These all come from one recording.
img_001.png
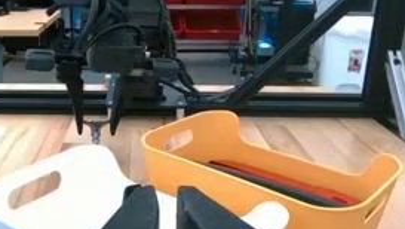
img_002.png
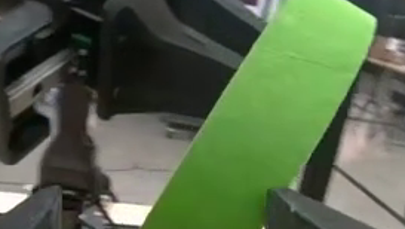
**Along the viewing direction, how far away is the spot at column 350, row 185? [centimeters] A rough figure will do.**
approx. 368 cm

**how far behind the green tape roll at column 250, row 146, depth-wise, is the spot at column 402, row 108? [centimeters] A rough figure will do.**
approx. 480 cm

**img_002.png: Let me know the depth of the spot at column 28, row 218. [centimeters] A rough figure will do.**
approx. 8 cm

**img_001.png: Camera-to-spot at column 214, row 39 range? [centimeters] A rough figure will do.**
approx. 416 cm

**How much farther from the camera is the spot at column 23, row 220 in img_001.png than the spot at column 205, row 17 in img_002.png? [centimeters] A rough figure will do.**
14 cm

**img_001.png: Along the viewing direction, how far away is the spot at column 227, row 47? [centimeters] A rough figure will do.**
approx. 420 cm

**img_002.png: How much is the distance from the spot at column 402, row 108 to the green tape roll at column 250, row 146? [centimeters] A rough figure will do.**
approx. 515 cm

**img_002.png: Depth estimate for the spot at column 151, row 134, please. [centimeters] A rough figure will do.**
approx. 419 cm

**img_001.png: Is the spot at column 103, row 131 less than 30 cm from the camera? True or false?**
false

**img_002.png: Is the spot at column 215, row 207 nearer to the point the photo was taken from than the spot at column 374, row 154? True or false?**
true

